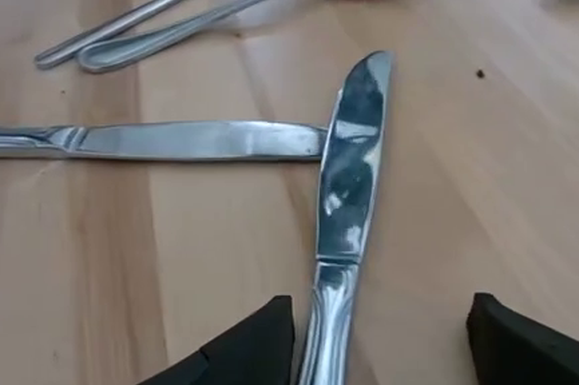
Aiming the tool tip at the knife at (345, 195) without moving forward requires 1.0cm to the left and 2.4cm up.
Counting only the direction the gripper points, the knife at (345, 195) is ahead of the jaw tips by 2.1cm.
